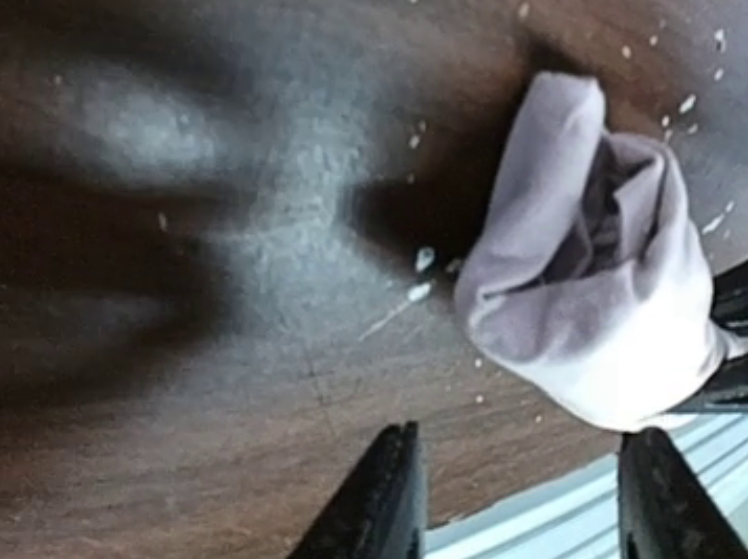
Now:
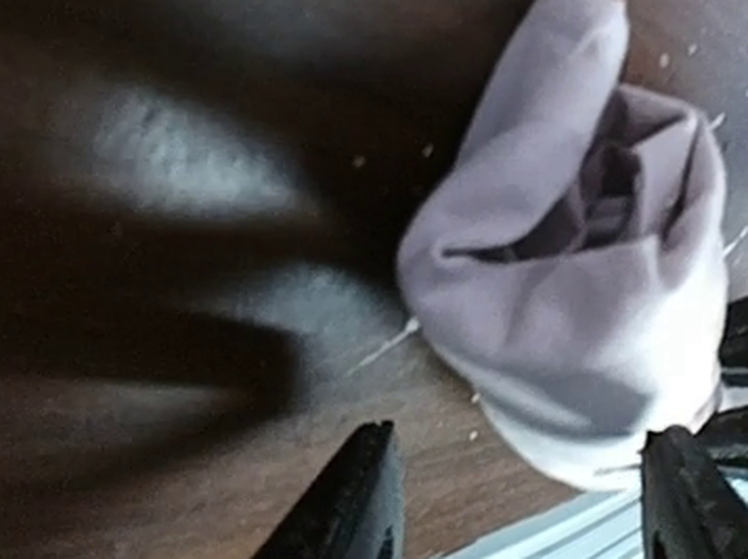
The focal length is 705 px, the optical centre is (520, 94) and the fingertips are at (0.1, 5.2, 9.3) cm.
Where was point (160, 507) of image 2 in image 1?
[203, 463]
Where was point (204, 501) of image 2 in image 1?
[240, 457]
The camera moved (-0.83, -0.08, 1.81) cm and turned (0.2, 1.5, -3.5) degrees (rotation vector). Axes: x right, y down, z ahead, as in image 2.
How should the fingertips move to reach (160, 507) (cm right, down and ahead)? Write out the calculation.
Same point in image 1: (203, 463)
Lens distortion: too large to triangulate
Estimated depth: about 8.5 cm
Right of the camera: about -5.5 cm
Down from the camera: about 6.3 cm
From the fingertips = (right, down, depth) - fingertips = (-5.5, 6.3, 8.5) - (0.1, 5.2, 9.3) = (-5.6, 1.1, -0.8) cm
Between the fingers? no
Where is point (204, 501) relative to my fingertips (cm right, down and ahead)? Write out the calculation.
Same point in image 1: (240, 457)
Lens distortion: too large to triangulate
Estimated depth: about 9.2 cm
Right of the camera: about -5.0 cm
Down from the camera: about 6.5 cm
From the fingertips = (right, down, depth) - fingertips = (-5.0, 6.5, 9.2) - (0.1, 5.2, 9.3) = (-5.1, 1.3, -0.1) cm
Between the fingers? no
